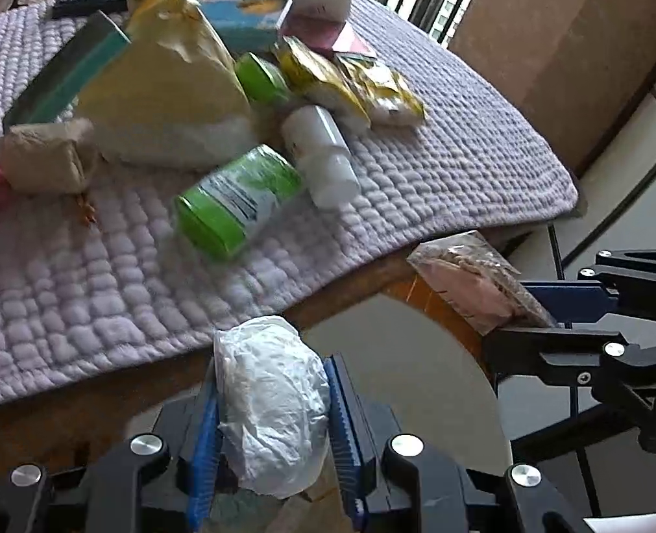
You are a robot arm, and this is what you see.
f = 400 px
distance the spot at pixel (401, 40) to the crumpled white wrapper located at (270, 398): 453 mm
